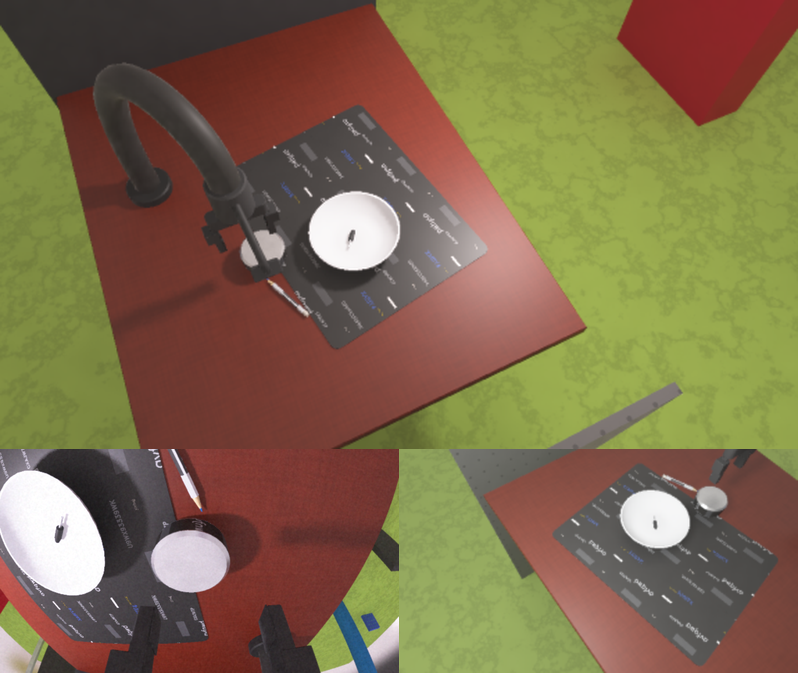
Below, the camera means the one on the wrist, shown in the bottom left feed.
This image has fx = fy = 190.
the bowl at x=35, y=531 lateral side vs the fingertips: left
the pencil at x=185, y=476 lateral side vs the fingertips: left
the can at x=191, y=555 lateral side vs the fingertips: left
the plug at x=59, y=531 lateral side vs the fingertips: left
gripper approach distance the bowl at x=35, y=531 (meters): 0.099
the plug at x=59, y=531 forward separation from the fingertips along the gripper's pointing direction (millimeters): 89
